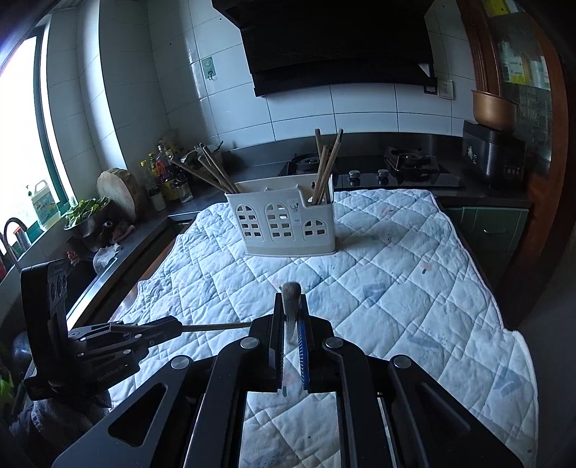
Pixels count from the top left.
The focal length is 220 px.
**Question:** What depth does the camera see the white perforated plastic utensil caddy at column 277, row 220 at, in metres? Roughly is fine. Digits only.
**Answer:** 0.40

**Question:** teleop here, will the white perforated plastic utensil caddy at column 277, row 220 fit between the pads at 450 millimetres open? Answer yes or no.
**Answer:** yes

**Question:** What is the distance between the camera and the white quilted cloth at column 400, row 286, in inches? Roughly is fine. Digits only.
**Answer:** 13

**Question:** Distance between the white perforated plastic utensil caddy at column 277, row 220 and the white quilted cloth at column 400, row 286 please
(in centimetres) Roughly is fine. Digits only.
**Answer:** 24

